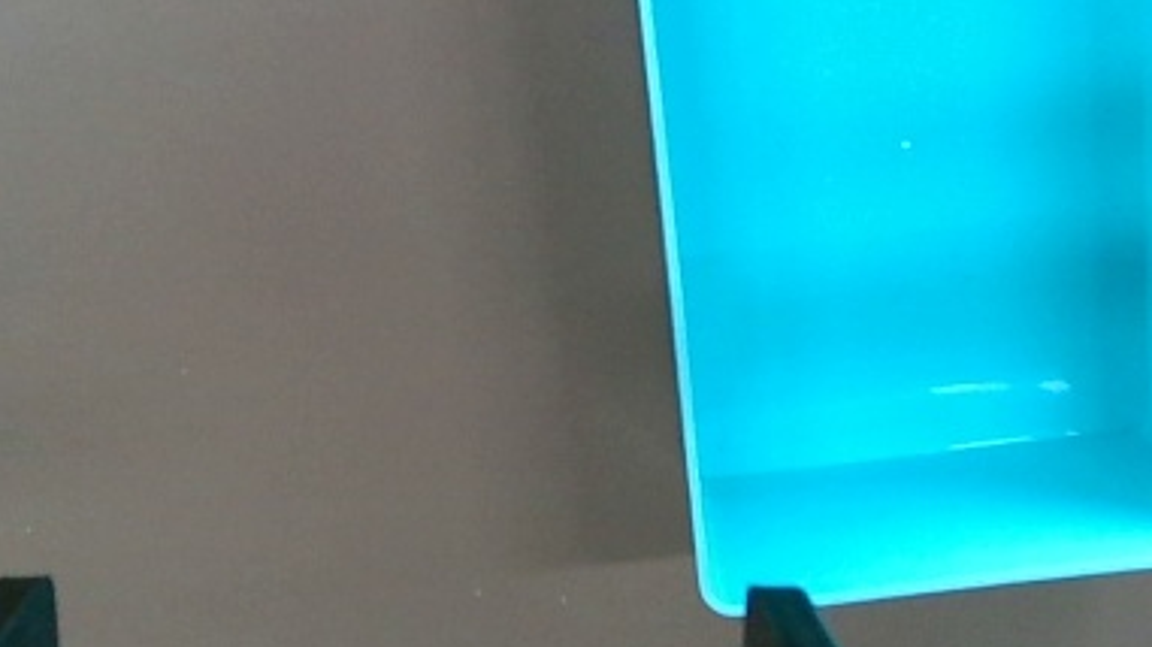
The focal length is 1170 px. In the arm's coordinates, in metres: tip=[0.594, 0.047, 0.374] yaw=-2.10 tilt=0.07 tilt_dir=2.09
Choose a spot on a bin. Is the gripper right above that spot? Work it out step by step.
Bin: pixel (969, 210)
Going straight down, the gripper lands at: (485, 170)
Gap right in the image: about 0.221 m
Gap up in the image: about -0.020 m
Image right, in the arm's axes = (cos(yaw), sin(yaw)) = (cos(-2.10), sin(-2.10)) = (-0.505, -0.863)
Image up, in the arm's axes = (-sin(yaw), cos(yaw)) = (0.863, -0.505)
Move = gap right * image right + gap up * image up = 0.221 * (-0.505, -0.863) + (-0.020) * (0.863, -0.505) = (-0.129, -0.181) m
Goal = tip + move = (0.594, 0.047) + (-0.129, -0.181) = (0.465, -0.134) m
Length of the move = sqrt((-0.129)^2 + (-0.181)^2) = 0.222 m
Lined up (within 0.02 m)? 0.222 >= 0.02, so no
